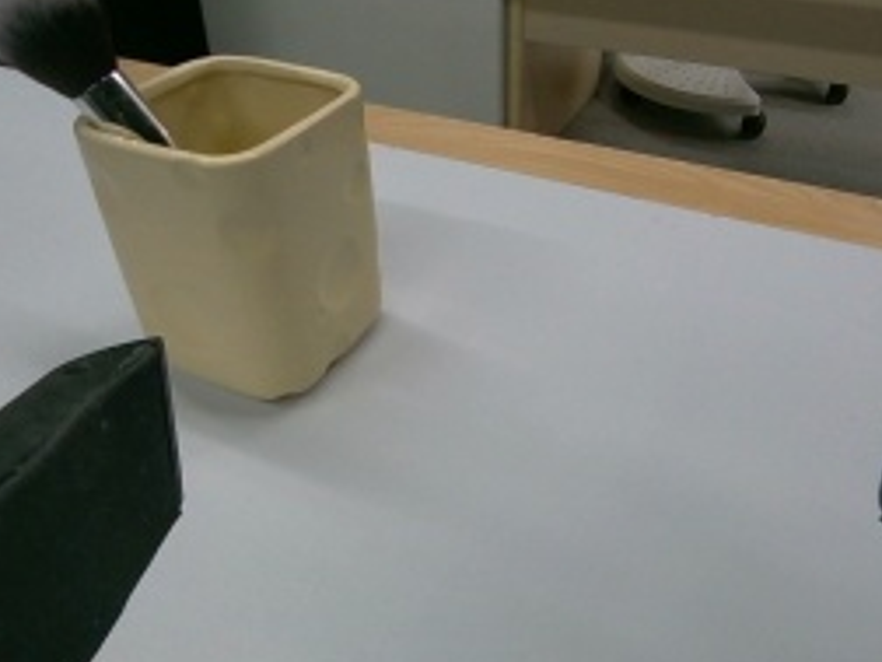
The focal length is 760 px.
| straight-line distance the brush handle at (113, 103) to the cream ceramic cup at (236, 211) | 0.06 m |
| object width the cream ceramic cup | 0.10 m |
